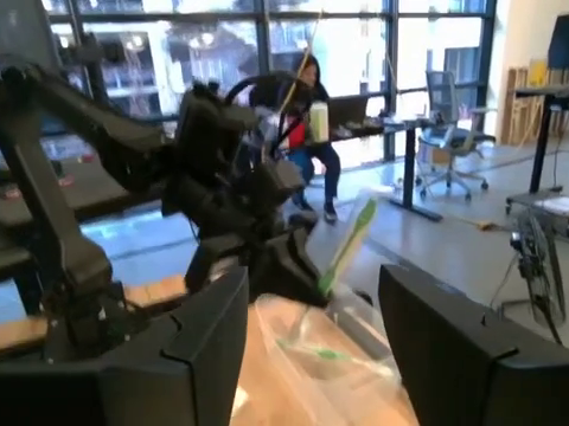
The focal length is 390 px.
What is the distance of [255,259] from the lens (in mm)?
344

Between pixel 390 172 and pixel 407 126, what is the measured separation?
4.679 feet

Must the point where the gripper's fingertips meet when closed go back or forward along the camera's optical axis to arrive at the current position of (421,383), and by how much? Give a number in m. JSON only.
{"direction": "back", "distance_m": 0.028}

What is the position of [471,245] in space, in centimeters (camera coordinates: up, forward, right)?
(-22.9, 268.8, 131.3)

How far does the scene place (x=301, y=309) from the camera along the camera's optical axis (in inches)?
26.24

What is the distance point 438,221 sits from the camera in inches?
122.03

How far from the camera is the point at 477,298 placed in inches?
82.34

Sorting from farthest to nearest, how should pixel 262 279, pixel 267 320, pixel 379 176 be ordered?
1. pixel 379 176
2. pixel 267 320
3. pixel 262 279

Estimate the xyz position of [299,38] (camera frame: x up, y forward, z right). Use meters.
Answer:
(1.699, 3.706, 0.144)

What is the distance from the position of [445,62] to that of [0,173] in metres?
4.773

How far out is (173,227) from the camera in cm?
333.9

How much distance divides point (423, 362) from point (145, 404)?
0.059 m

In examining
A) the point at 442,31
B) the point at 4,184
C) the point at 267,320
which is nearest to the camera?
the point at 267,320

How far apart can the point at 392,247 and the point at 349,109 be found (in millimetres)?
1038

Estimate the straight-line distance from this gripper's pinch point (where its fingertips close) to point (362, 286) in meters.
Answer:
2.298

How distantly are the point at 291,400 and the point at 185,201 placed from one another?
29.4cm

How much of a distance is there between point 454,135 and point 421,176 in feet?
1.584

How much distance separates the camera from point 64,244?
1.726 ft

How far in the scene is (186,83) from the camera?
3.480 m

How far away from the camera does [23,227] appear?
0.816m

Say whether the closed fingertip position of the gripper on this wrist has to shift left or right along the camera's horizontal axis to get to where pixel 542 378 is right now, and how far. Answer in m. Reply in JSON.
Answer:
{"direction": "right", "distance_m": 0.023}

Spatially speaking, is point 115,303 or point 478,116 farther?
point 478,116

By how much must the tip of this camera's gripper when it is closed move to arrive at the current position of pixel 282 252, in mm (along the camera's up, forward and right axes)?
(-18, 244, -12)

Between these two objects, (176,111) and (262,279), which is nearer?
(262,279)

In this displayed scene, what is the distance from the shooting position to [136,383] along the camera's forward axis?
41 millimetres

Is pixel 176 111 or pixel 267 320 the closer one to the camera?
pixel 267 320

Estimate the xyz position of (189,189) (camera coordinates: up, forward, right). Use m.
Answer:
(0.023, 0.385, -0.096)
